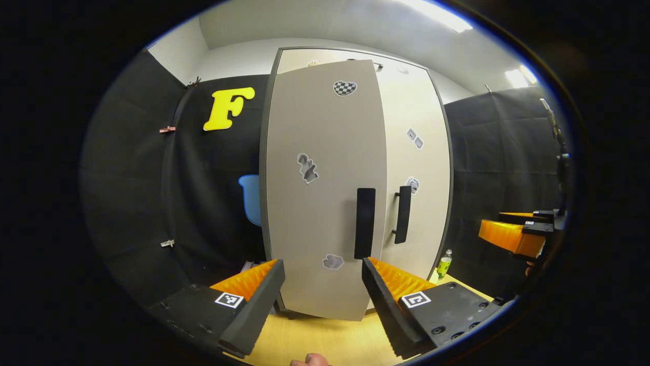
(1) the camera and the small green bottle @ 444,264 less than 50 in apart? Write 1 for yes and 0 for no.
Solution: 1
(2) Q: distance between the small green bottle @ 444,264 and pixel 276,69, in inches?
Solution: Looks like 44.7 in.
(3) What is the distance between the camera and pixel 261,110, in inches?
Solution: 33.0 in.
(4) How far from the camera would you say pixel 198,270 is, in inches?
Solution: 25.6 in from the camera.
